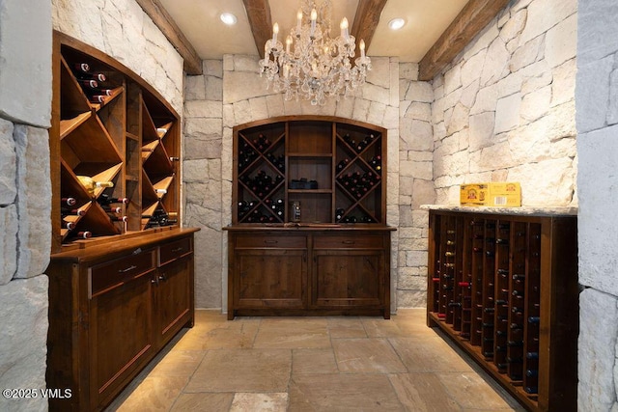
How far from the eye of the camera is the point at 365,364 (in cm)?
230

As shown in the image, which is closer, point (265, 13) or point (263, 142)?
point (265, 13)

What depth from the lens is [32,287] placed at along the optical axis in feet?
3.70

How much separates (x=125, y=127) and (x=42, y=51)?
106cm

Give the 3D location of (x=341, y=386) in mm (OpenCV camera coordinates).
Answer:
(209, 1164, 2023)

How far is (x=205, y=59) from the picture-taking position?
3.51m

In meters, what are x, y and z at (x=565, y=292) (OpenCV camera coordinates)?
(1.25, 0.42, 1.53)

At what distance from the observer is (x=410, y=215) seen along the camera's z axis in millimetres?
3600

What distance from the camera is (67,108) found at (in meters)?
1.86

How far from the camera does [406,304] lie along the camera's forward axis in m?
3.62

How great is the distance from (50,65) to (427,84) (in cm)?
350

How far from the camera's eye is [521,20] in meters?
2.19

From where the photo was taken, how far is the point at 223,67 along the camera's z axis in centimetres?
346

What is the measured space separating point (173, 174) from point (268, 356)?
1.87m

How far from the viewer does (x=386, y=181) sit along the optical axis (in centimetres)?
351

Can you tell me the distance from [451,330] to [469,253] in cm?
69

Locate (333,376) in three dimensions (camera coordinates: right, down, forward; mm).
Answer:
(167, 1161, 2133)

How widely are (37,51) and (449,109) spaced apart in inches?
129

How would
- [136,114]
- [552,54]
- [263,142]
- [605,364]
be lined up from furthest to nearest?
[263,142] → [136,114] → [552,54] → [605,364]

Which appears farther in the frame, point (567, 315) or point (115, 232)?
point (115, 232)

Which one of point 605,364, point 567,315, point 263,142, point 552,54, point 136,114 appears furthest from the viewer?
point 263,142

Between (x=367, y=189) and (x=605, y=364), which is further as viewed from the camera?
(x=367, y=189)

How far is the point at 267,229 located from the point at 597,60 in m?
2.63
